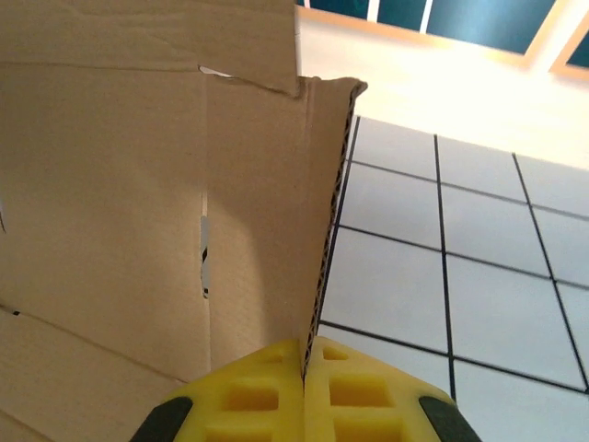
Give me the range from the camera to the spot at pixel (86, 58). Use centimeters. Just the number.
12.8
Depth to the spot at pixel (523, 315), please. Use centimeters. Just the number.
29.3
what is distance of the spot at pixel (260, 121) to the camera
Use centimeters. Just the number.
12.5
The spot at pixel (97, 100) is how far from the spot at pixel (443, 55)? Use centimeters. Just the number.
37.8
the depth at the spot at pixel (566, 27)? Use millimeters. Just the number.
353
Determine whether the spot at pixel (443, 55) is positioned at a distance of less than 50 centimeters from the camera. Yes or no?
yes
